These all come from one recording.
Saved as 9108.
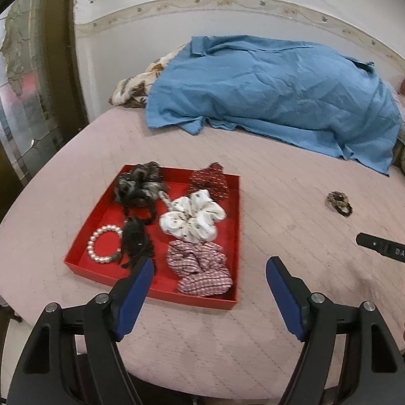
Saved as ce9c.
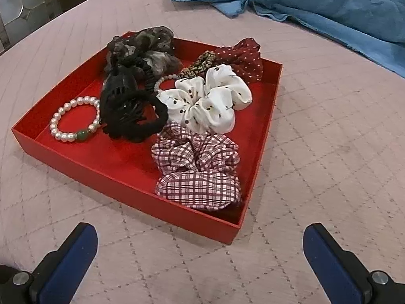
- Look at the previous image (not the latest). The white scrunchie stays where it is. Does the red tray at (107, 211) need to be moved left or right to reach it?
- Right
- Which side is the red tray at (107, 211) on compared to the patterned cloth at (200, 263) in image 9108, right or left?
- Left
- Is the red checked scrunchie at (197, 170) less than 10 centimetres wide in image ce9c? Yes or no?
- Yes
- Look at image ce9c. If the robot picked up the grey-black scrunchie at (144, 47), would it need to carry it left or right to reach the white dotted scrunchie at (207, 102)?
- Right
